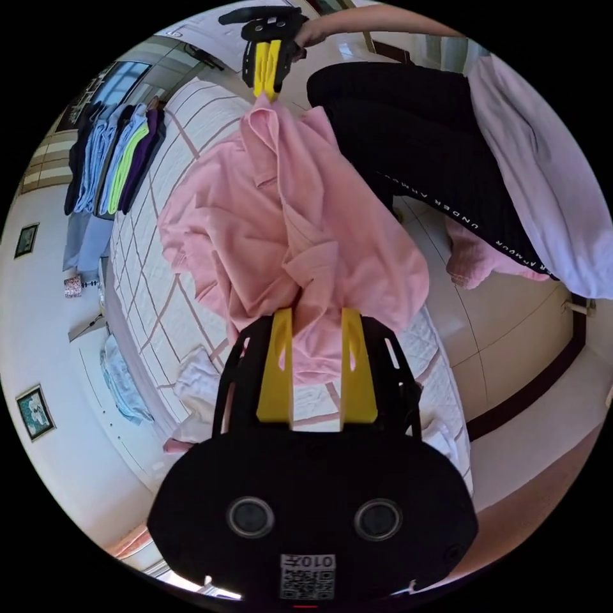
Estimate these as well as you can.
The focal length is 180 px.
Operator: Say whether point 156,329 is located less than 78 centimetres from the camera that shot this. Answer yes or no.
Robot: yes
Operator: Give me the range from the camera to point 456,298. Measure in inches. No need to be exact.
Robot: I'd say 23 inches.
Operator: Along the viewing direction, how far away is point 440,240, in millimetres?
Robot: It's 547 millimetres away.
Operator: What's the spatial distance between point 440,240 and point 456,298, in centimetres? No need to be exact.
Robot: 24 centimetres
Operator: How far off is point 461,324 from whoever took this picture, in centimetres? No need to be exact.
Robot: About 59 centimetres from the camera.
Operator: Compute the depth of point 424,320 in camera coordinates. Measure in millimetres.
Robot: 203 millimetres, roughly.
